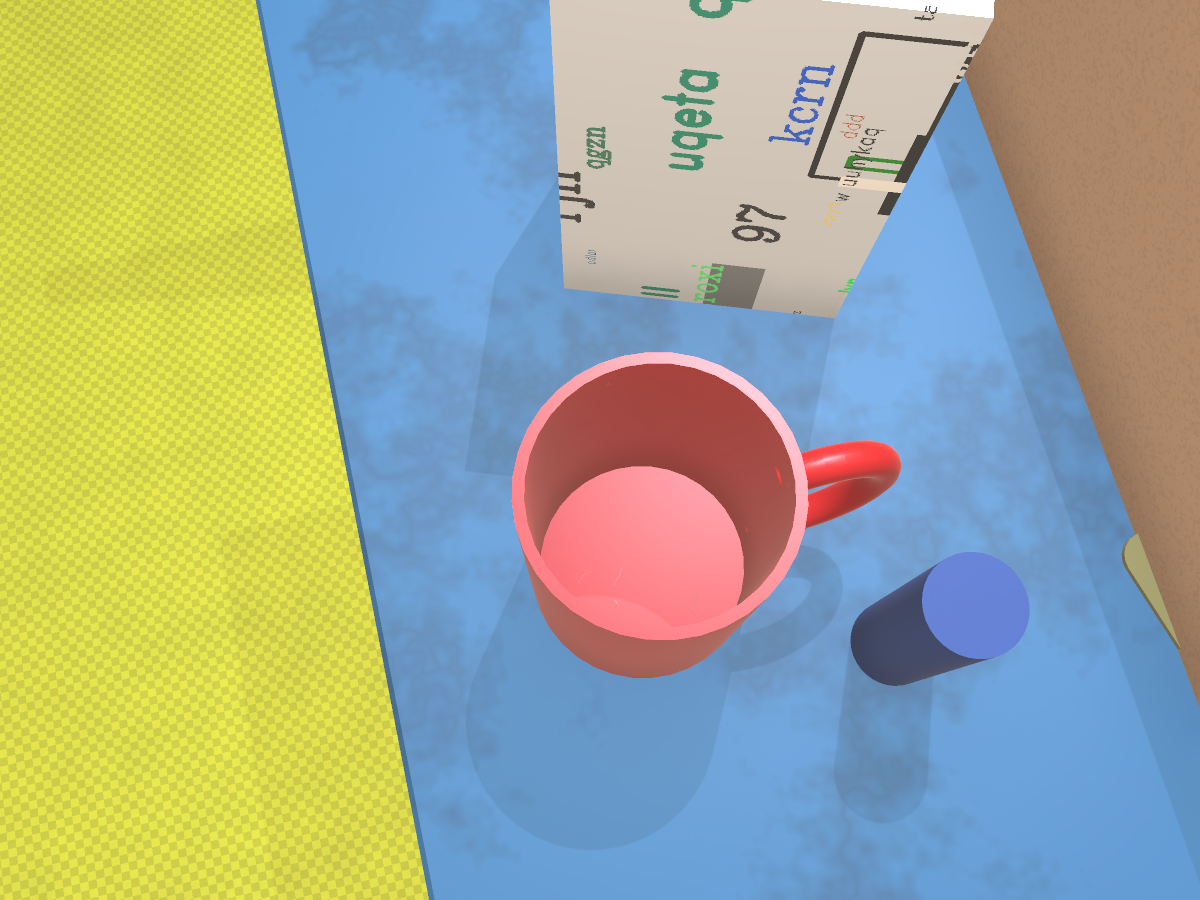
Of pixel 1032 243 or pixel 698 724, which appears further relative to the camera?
pixel 1032 243

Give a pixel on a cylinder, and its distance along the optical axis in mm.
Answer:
(942,620), 290 mm

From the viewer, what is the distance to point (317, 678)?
1.17 meters

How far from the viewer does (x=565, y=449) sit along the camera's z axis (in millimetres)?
326

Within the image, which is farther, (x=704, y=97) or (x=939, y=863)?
(x=939, y=863)

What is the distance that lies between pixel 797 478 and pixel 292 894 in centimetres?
100.0

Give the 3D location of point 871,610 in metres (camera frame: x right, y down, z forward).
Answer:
(0.084, 0.049, 0.352)

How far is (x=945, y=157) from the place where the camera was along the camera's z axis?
421 millimetres

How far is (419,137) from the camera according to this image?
1.381ft

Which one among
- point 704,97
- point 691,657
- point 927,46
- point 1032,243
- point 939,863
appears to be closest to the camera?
point 927,46

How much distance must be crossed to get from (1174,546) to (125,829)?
1.06 metres

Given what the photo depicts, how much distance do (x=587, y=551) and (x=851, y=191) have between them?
14.0 centimetres

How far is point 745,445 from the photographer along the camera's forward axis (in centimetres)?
31.5

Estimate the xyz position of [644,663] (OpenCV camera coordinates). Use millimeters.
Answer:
(13, 60, 323)

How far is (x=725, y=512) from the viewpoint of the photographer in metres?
0.38

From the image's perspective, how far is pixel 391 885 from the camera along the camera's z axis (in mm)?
1118

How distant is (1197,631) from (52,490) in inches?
45.79

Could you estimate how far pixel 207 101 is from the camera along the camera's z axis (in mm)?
1360
